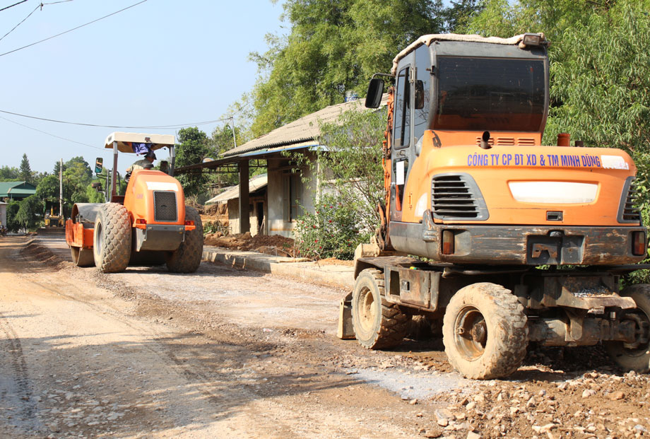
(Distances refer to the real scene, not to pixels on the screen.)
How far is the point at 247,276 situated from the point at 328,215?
2743 mm

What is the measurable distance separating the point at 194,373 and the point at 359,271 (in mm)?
2449

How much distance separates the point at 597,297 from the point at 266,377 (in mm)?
2813

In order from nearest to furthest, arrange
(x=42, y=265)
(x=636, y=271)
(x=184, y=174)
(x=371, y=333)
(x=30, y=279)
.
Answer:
(x=371, y=333), (x=636, y=271), (x=30, y=279), (x=42, y=265), (x=184, y=174)

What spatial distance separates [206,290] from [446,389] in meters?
7.03

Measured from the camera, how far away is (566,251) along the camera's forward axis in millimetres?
5125

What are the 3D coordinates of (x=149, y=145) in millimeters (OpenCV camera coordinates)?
(-4141, -1750, 15102)

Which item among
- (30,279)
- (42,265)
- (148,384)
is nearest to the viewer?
(148,384)

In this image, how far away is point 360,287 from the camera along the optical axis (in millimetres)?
7020

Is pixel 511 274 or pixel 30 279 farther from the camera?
pixel 30 279

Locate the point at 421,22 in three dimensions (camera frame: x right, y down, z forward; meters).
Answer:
(4.47, -9.11, 29.69)

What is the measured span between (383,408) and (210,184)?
124ft

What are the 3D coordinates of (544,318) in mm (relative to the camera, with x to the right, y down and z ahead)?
(1847, 833, 5391)

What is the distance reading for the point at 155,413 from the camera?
4.56 metres

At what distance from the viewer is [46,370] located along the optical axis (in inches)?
227

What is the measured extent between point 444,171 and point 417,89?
1.09 metres

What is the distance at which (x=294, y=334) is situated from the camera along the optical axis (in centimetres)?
744

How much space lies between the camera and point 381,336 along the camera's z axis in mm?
6484

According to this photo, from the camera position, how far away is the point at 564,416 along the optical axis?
436 cm

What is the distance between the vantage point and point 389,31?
29.6 meters

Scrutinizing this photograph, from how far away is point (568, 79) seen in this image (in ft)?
38.4

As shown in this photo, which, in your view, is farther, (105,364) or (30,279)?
(30,279)

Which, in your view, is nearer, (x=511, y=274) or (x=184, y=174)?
(x=511, y=274)
